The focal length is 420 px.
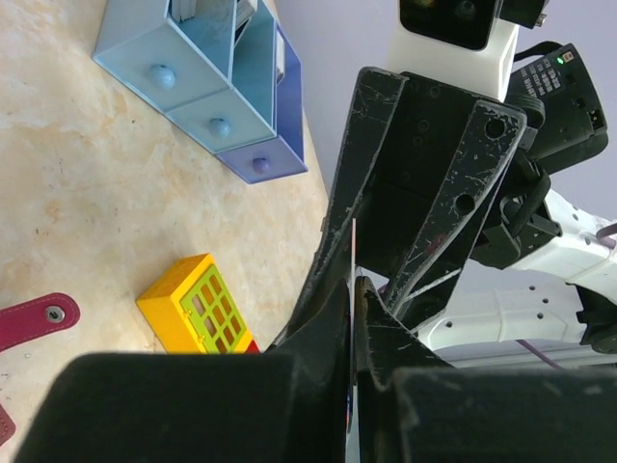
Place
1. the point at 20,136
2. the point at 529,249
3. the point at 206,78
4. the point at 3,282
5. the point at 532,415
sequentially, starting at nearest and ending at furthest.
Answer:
the point at 532,415
the point at 3,282
the point at 20,136
the point at 529,249
the point at 206,78

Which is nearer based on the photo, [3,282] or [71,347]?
[3,282]

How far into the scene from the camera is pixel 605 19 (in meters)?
0.59

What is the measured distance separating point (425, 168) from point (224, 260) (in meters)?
0.30

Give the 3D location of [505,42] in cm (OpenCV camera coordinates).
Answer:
(8.3, -8.0, 16.6)

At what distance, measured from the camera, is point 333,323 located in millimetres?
99

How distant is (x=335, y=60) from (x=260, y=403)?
0.79 meters

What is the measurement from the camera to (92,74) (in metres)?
0.33

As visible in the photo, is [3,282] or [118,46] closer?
[3,282]

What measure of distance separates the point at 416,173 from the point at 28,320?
0.22 metres

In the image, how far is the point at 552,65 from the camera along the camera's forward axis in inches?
8.72

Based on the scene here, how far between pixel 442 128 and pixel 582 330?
378mm

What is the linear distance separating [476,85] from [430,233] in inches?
2.83

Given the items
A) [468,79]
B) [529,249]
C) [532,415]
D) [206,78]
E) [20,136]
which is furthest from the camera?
[206,78]

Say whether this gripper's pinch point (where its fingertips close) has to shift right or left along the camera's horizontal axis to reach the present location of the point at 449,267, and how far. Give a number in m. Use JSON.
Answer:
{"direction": "right", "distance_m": 0.051}

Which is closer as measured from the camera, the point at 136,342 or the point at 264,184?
the point at 136,342

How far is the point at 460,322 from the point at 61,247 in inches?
15.52

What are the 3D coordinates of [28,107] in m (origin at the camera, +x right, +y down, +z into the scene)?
(-0.175, -0.078, 0.281)

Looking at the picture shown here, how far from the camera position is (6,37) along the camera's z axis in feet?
0.91

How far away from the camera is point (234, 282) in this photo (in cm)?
45.1

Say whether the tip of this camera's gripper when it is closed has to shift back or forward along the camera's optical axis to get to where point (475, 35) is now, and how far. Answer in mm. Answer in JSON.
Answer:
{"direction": "forward", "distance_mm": 19}

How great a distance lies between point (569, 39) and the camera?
24.19 inches

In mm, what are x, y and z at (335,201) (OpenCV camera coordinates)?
(12, -13, 176)

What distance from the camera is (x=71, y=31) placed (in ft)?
1.05

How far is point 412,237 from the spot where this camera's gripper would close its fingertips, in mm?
41

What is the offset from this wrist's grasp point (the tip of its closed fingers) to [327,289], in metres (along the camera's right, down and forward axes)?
(-0.009, 0.004, 0.019)

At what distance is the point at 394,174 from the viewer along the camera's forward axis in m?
0.18
